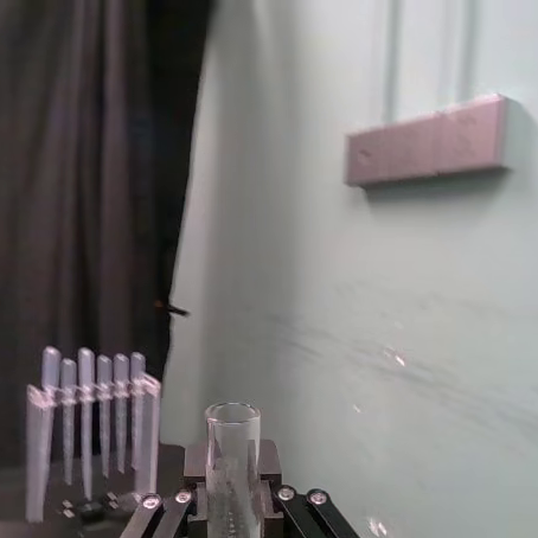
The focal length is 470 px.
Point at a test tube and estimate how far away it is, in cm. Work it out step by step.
Pixel: (234, 486)
Edges: (206, 477), (258, 476)
Span in pixels = sqrt((258 - 206)**2 + (477 - 476)**2) = 52 px
Actual span ~ 1.7 cm
Depth = focal length * actual span / span in pixels = 470 * 1.7 / 52 = 15.4 cm
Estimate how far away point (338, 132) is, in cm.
88.6
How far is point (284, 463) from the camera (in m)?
1.039
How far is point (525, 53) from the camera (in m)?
0.591
